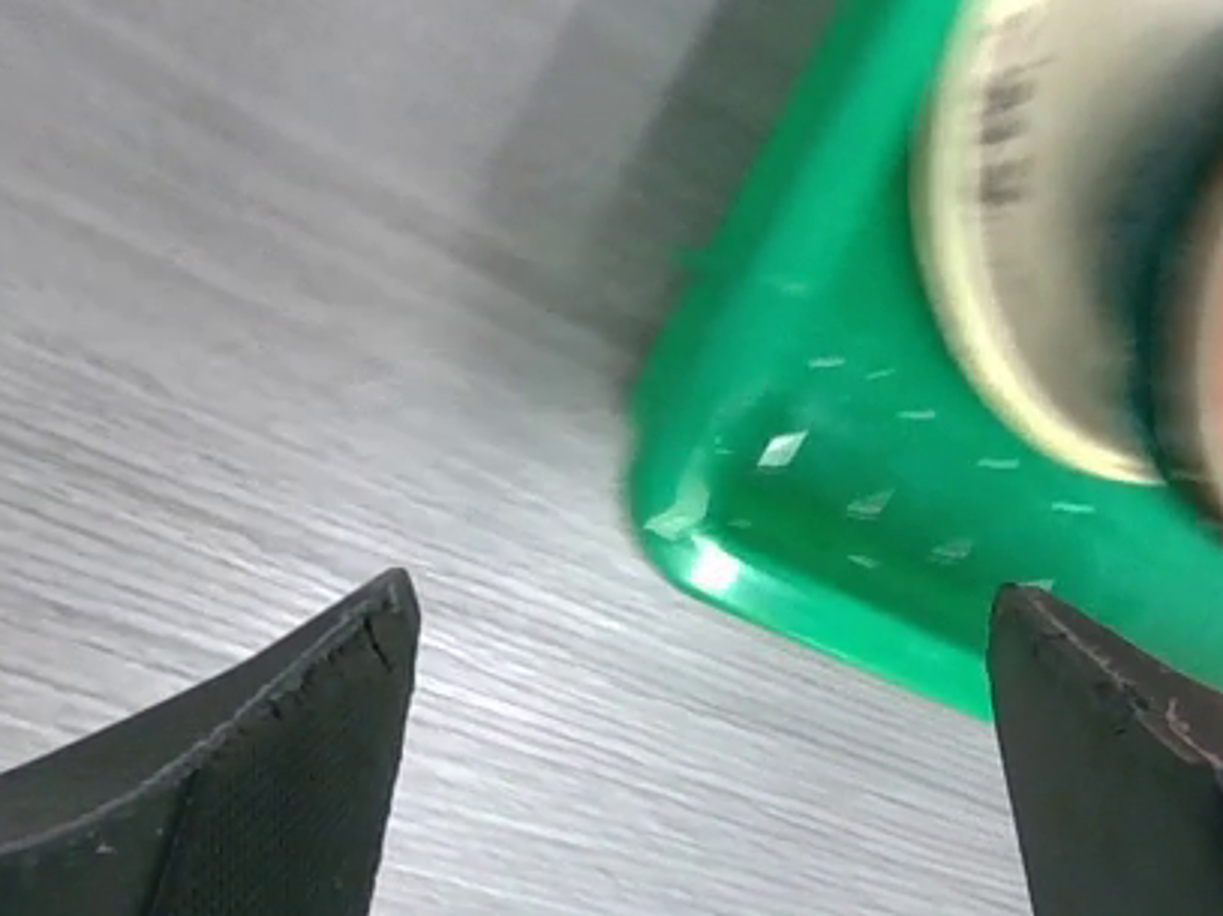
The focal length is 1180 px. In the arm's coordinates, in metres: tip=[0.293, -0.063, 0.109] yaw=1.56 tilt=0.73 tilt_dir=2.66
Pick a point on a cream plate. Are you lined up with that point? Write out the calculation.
Cream plate: at (1056, 157)
Spot straight below the gripper: (532, 442)
Offset right in the picture ~ 0.102 m
Offset up in the picture ~ 0.056 m
Picture right, in the arm's axes = (cos(yaw), sin(yaw)) = (cos(1.56), sin(1.56)) = (0.011, 1.000)
Picture up, in the arm's axes = (-sin(yaw), cos(yaw)) = (-1.000, 0.011)
Move = offset right * picture right + offset up * picture up = 0.102 * (0.011, 1.000) + 0.056 * (-1.000, 0.011) = (-0.055, 0.103) m
New position = tip + move = (0.293, -0.063) + (-0.055, 0.103) = (0.238, 0.040) m
Distance to move = sqrt((-0.055)**2 + 0.103**2) = 0.117 m
Lined up (within 0.02 m)? 0.117 >= 0.02, so no
